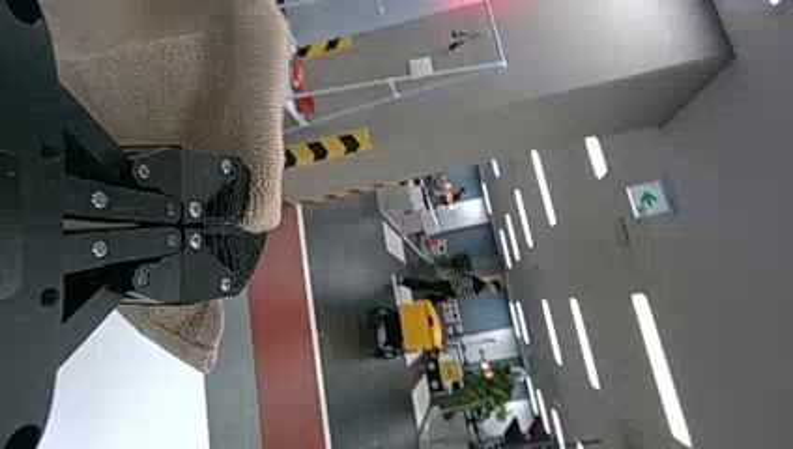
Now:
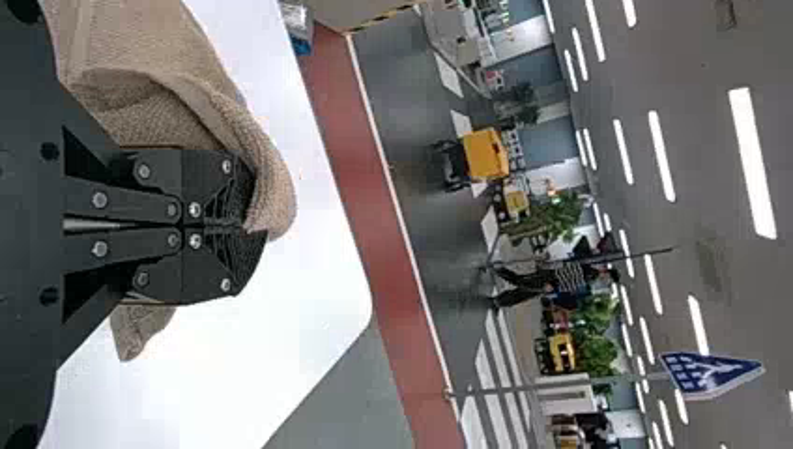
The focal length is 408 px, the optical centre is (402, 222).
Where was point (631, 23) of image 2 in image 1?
[552, 223]
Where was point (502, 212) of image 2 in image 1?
[435, 381]
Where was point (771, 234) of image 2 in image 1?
[687, 443]
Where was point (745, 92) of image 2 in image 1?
[643, 298]
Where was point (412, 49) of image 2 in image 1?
[361, 217]
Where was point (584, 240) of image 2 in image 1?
[515, 423]
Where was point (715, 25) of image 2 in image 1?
[615, 238]
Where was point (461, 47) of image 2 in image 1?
[407, 218]
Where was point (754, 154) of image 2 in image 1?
[660, 356]
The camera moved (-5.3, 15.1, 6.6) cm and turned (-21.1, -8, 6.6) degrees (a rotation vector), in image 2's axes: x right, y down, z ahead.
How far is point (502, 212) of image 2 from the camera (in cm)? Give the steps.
Match in image 1: (435, 381)
Lens distortion: small
Without the rotation = (435, 381) rotated by (21.1, 8, -6.6) degrees = (499, 217)
Shift in y = 217 − 212 = 5 px, too small to triangulate
Depth by eye ≈ 883.9 cm
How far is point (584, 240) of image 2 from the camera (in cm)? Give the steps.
Match in image 1: (515, 423)
Lens distortion: small
Without the rotation = (515, 423) rotated by (21.1, 8, -6.6) degrees = (578, 248)
Shift in y = 248 − 240 = 8 px, too small to triangulate
Depth by eye ≈ 639.7 cm
